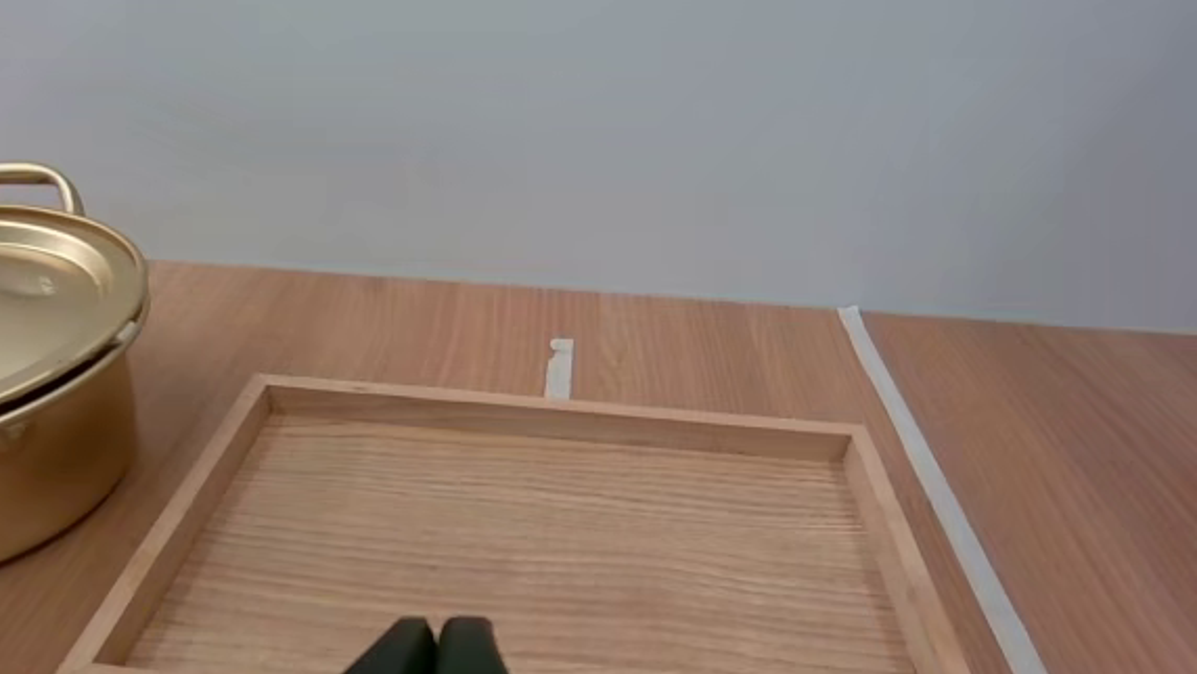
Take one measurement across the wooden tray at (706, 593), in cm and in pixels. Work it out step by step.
Real size: about 25.7 cm
Edges: (136, 552), (951, 631)
Size in pixels = sqrt((951 - 136)^2 + (631 - 552)^2) = 819 px
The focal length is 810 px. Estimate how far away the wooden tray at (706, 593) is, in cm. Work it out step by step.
Distance = focal length * real size / size in pixels = 810 * 25.7 / 819 = 25.4 cm
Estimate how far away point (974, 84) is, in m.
0.388
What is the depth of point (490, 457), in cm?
33.0
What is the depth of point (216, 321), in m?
0.426
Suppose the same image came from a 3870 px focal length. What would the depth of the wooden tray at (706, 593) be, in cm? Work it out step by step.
Distance = focal length * real size / size in pixels = 3870 * 25.7 / 819 = 121.4 cm
